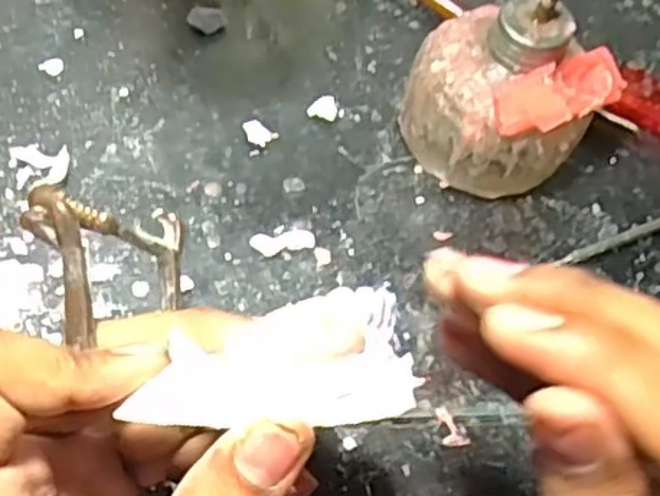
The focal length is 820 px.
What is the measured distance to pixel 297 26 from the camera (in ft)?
1.35

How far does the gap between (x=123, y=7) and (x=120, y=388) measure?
26.3 cm

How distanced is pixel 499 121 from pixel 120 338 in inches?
7.29

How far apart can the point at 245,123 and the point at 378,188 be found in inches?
2.63

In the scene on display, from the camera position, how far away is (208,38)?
1.308 feet

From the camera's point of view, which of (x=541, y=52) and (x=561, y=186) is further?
(x=561, y=186)

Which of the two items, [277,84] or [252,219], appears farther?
[277,84]

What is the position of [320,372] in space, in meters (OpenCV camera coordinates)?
(-0.002, 0.029, 0.190)

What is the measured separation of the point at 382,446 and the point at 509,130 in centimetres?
13.2

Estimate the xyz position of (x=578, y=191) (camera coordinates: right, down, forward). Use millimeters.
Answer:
(108, -24, 380)

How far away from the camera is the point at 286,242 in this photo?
340mm

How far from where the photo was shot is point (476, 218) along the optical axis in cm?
36.5

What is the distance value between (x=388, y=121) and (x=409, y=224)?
5.5cm

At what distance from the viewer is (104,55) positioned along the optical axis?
1.253 ft

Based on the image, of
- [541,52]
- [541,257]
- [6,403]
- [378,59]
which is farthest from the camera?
[378,59]

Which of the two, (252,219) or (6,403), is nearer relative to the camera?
(6,403)

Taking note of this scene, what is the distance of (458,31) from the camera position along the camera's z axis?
353mm

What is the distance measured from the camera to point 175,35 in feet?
1.30

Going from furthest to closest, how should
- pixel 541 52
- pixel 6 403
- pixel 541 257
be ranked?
pixel 541 257
pixel 541 52
pixel 6 403

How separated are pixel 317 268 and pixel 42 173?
124 mm

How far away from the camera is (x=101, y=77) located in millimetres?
376

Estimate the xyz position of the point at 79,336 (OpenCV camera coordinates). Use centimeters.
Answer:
(-6.6, 2.3, 21.0)

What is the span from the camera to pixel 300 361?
0.19m
